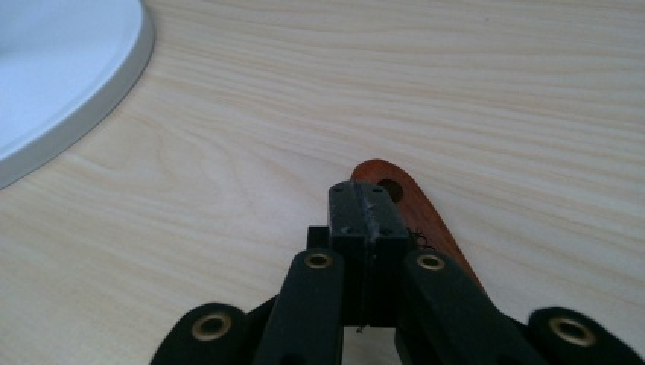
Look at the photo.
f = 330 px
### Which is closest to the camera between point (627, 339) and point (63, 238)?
point (627, 339)

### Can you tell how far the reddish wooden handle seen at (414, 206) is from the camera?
9.4 cm

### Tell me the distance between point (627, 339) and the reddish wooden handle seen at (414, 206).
7.1 cm

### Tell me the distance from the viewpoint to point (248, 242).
12.2 cm

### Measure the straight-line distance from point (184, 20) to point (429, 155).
18.4 cm

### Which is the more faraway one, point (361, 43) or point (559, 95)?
point (361, 43)

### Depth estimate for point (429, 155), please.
13.5 cm

